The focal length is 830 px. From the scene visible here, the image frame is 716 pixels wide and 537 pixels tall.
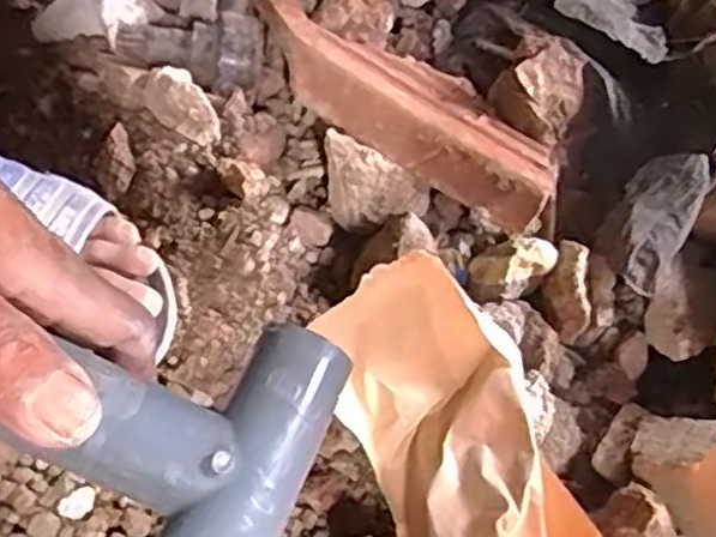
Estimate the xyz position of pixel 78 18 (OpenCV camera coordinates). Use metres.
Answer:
(-0.180, -0.161, 0.547)

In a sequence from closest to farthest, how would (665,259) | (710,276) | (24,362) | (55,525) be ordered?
(24,362), (55,525), (665,259), (710,276)

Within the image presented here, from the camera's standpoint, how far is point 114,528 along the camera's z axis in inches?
16.74

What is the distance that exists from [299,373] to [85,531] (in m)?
0.225

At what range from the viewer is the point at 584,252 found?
0.472m

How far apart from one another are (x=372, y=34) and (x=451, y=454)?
0.266 m

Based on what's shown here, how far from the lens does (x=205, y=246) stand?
0.483 meters

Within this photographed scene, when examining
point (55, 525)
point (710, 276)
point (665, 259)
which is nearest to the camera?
point (55, 525)

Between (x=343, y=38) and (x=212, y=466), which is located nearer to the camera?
(x=212, y=466)

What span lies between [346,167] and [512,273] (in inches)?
4.41

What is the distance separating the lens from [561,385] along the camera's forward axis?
0.480 m

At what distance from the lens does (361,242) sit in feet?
1.607

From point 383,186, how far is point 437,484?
173mm

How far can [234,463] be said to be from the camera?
24.0 centimetres

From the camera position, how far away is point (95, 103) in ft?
1.688

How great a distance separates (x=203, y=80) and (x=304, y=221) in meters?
0.104

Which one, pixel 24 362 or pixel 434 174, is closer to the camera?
pixel 24 362

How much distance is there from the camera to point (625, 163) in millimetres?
503

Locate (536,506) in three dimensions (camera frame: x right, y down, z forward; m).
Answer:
(0.085, 0.113, 0.392)

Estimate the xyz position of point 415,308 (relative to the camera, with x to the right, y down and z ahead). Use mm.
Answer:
(30, 21, 427)

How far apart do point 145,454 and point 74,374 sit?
0.030 metres

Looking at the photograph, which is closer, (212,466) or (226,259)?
(212,466)

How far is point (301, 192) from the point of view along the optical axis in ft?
1.662
